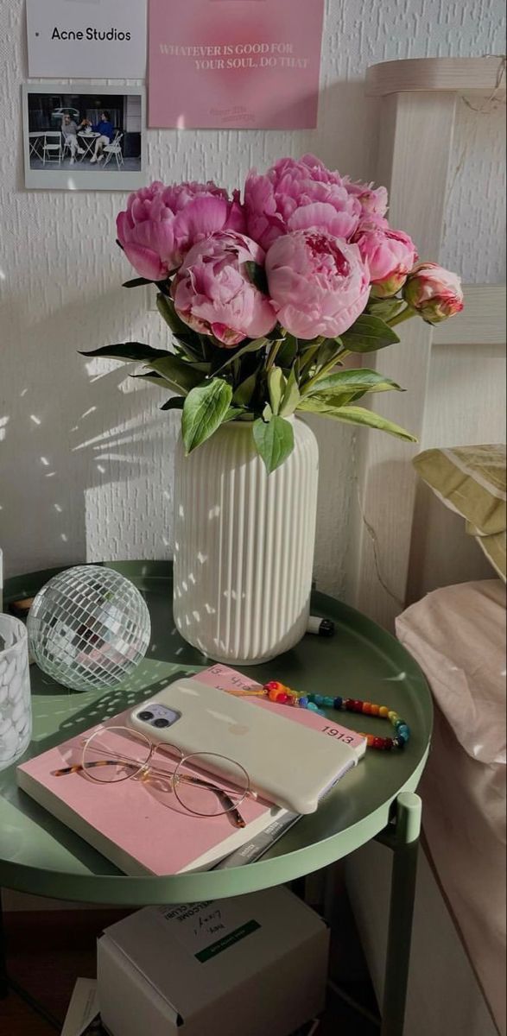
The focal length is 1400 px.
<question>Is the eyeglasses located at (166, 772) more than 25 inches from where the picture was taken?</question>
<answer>Yes.</answer>
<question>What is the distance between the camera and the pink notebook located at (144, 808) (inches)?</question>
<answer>40.3 inches.</answer>
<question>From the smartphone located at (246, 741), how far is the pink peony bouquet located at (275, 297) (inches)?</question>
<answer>13.4 inches.</answer>
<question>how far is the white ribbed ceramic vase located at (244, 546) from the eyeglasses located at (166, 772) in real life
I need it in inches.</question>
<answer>8.1 inches.</answer>
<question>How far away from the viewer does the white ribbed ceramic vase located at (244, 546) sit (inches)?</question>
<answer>45.7 inches.</answer>
